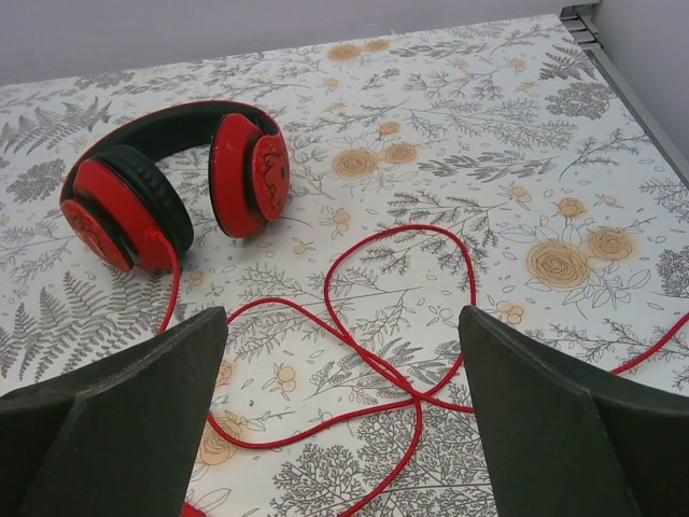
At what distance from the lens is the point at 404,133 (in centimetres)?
38.7

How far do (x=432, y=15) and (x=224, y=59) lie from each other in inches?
10.24

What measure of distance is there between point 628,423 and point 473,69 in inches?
17.79

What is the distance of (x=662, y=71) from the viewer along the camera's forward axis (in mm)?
388

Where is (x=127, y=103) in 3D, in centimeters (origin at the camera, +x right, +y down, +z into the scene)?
(-25.0, -18.3, 48.2)

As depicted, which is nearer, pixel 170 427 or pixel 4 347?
pixel 170 427

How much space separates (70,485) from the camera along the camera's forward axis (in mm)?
67

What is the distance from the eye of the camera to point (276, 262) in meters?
0.311

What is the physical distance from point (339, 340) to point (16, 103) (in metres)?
0.531

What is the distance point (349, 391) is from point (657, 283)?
206mm

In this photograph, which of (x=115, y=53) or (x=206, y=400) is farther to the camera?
(x=115, y=53)

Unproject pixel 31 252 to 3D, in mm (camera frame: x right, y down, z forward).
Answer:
(-261, -9, 348)

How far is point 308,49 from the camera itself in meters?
0.512

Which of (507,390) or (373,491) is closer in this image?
(507,390)

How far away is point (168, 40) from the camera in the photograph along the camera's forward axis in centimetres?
53.2

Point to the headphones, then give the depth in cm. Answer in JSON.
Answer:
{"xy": [139, 185], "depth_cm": 26.2}

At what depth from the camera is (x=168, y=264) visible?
11.54 inches

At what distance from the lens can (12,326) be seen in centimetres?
30.3
